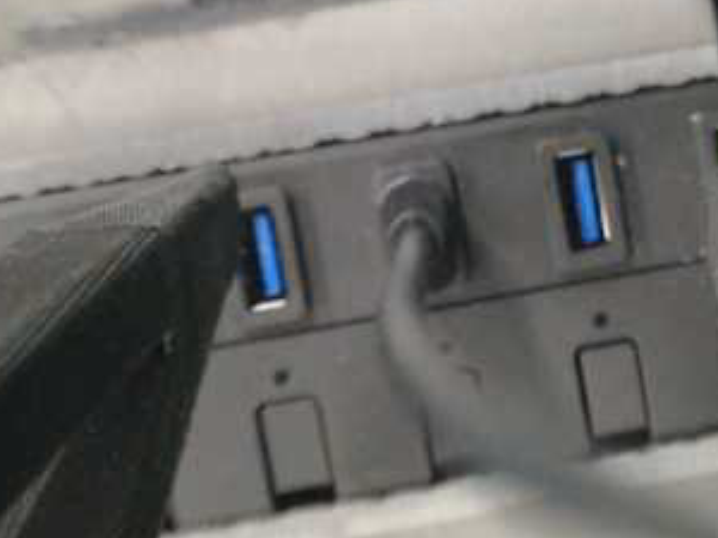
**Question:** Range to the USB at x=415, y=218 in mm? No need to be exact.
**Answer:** approximately 185 mm

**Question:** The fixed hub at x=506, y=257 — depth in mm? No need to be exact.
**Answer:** approximately 198 mm

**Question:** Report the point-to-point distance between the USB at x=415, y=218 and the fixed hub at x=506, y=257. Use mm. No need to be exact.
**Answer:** approximately 19 mm

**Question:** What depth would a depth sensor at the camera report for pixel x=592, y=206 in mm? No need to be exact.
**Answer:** approximately 198 mm

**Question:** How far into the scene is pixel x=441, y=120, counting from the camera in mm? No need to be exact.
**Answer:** approximately 198 mm

